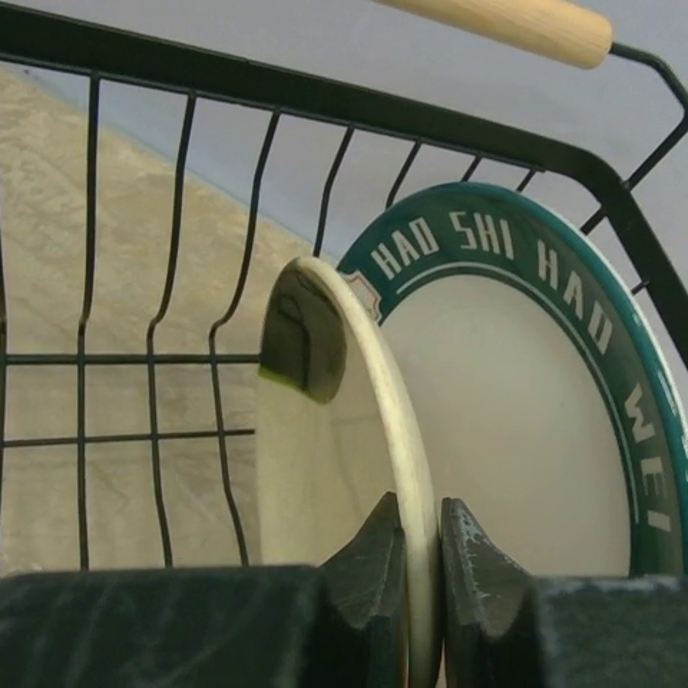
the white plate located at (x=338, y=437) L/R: Left.
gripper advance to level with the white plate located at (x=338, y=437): 2.9 centimetres.
